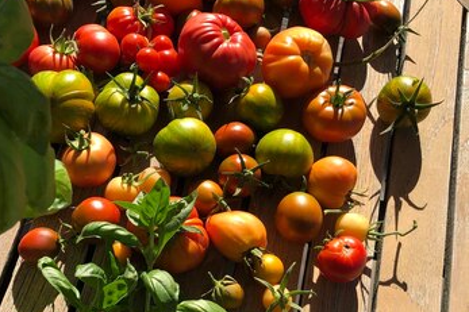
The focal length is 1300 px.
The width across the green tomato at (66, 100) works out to 5 centimetres.
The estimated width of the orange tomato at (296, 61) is 6 centimetres.
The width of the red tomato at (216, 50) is 7 centimetres.
